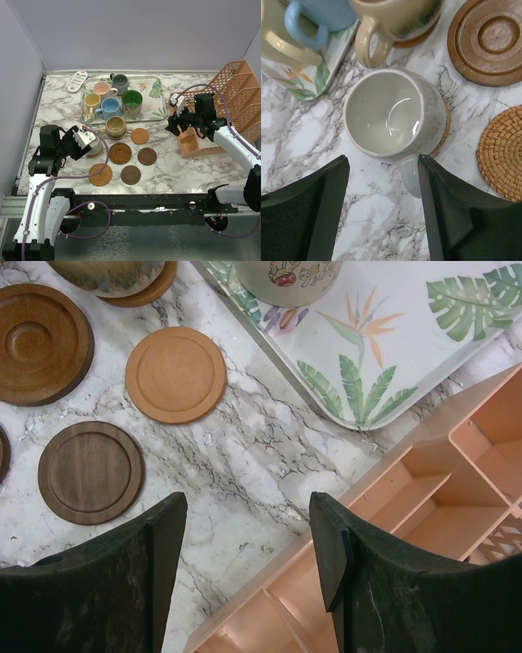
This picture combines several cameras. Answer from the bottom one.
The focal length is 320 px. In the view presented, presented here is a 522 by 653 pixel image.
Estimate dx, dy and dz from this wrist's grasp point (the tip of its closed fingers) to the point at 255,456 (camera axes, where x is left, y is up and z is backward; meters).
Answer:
(-0.001, 0.020, -0.139)

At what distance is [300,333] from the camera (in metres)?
0.297

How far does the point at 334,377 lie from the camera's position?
0.295m

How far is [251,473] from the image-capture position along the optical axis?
287 millimetres

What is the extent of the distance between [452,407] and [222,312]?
21.9cm

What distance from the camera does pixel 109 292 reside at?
0.257 m

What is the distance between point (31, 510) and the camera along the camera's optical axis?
27.4 centimetres

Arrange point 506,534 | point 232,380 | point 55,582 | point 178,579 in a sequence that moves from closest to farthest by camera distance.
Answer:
point 55,582 < point 506,534 < point 178,579 < point 232,380

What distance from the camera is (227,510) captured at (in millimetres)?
282

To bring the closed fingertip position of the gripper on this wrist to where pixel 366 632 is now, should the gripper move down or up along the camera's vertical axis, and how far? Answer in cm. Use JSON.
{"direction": "down", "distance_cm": 2.4}

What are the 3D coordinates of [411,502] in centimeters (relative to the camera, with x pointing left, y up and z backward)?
(-11.2, -3.4, -24.1)

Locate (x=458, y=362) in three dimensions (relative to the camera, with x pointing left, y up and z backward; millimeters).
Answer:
(-181, 90, -295)

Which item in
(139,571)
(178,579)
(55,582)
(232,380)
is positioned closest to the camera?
(55,582)

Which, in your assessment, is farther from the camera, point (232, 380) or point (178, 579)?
point (232, 380)

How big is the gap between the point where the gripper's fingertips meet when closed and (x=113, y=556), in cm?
7.8

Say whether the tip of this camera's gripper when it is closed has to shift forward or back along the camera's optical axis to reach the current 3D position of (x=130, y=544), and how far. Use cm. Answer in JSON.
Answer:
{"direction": "back", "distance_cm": 6.3}

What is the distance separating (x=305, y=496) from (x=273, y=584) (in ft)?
0.263

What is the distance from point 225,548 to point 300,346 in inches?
7.67

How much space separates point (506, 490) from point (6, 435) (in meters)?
0.402

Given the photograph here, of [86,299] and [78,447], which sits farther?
[86,299]

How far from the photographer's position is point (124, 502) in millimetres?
272

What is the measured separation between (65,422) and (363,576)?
0.961 feet

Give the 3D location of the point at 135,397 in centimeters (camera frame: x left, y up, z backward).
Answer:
(11.2, 5.3, -28.2)

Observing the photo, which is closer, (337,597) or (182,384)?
(337,597)

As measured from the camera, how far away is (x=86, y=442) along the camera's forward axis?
27.6 centimetres

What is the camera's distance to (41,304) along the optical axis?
28.4cm

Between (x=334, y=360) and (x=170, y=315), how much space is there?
15.8cm
